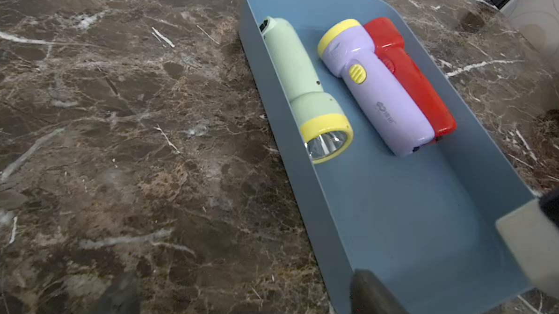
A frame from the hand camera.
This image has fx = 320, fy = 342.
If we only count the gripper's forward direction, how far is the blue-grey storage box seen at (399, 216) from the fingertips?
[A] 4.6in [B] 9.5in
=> A
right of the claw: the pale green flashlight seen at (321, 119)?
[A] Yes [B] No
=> A
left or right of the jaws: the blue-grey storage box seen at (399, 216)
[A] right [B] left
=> A
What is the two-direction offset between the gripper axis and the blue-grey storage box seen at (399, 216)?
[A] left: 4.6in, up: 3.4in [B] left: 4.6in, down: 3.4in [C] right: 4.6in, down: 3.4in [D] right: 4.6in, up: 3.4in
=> C
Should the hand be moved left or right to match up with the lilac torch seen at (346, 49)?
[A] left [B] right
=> B
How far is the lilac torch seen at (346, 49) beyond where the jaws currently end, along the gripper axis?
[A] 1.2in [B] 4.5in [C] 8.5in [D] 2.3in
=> C
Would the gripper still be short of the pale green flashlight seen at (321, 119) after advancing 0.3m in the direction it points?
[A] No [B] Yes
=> A
